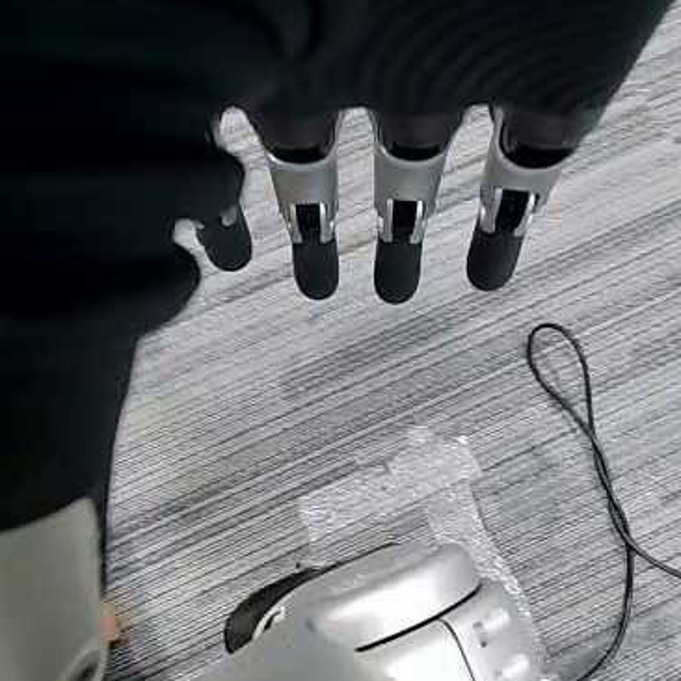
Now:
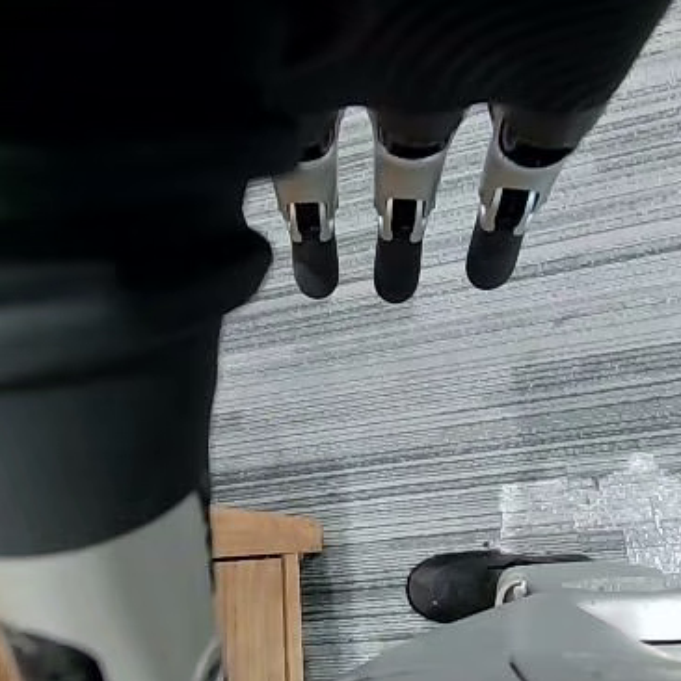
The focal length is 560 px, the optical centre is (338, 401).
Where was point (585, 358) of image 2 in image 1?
[345, 349]
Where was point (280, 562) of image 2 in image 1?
hidden
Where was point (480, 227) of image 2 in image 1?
on the gripper
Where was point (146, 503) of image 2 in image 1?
on the gripper
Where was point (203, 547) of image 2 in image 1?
on the gripper
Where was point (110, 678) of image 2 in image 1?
on the gripper
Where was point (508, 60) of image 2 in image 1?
on the gripper
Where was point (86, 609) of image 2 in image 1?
on the gripper
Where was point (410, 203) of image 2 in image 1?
on the gripper
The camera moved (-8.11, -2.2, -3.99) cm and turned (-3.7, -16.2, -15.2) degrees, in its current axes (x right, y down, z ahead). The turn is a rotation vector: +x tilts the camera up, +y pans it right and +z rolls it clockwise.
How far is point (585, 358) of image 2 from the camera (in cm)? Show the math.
Same point in image 1: (345, 349)
Lens distortion: small
Corrected for the turn = (345, 349) rotated by (3.7, 16.2, 15.2) degrees = (527, 335)
Disparity in x = 527 − 585 = -58 px
Pixels from centre = 527 − 338 = 189 px
Depth = (focal length × move right − pixels from centre × move ahead) / disparity = (560 × (-8.11) − 189 × (-3.99)) / (-58) = (-4541.6 − (-754.11)) / (-58) = -3787.49 / (-58) = 65.3 cm
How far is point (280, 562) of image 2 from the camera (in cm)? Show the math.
Same point in image 1: hidden, so can't triangulate
Depth ≈ 53.7 cm
